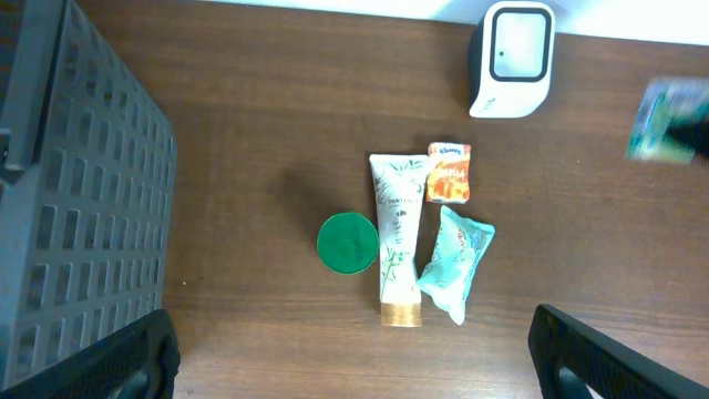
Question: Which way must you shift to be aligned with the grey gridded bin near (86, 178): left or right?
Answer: left

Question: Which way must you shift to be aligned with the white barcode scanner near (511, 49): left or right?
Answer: right

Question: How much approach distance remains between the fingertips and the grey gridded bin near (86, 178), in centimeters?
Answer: 17.3

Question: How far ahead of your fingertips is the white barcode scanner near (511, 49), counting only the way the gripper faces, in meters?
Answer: 0.401

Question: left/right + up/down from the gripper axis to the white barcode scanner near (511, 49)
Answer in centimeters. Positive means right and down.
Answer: [18.8, -4.6]

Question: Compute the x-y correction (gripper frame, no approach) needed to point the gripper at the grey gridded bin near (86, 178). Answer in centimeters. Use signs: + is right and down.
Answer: [-20.0, 3.0]

